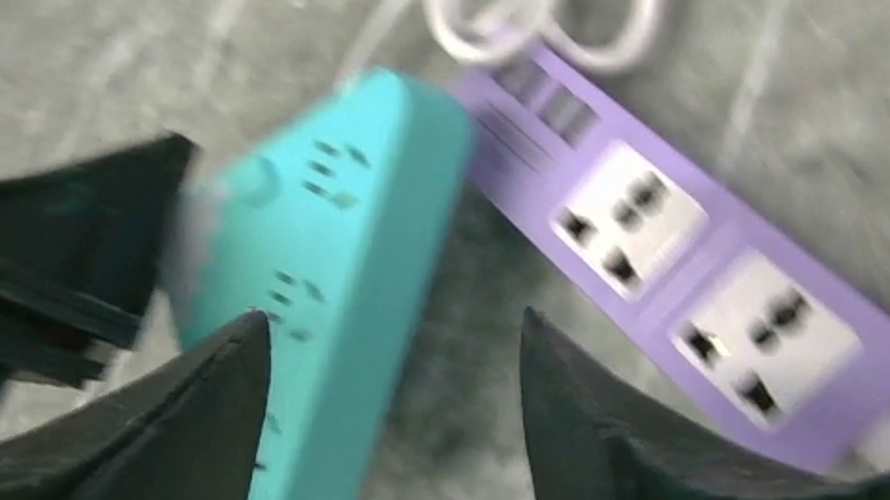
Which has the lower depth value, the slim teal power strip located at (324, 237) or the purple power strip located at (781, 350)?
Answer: the purple power strip
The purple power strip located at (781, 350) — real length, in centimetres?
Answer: 15.5 centimetres
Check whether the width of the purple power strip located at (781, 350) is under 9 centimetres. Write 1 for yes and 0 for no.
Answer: 1
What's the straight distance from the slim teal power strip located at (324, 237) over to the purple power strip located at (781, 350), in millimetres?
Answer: 127 millimetres
